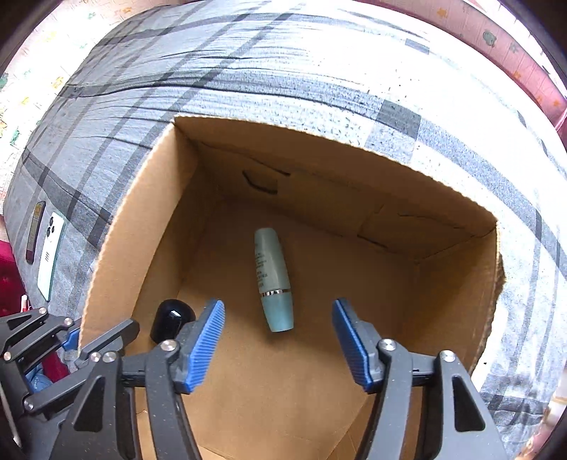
farther from camera: the point at x=382, y=104 than the point at x=295, y=420? Reply YES or NO.
Answer:
YES.
Estimate the distance from the camera to the pale teal bottle at x=273, y=279. Report lengths in metres. Leave out the unit.
Answer:
0.168
What's farther from the viewpoint: the point at x=283, y=184 or the point at x=441, y=132?
Answer:
point at x=441, y=132
I'd like the distance from the camera to the point at x=296, y=300. Report lengths in metres. Leave out the unit.
Answer:
0.184
From the point at x=229, y=387, how far is the pale teal bottle at x=273, y=279, in metres? Leave out the unit.
Answer:
0.117
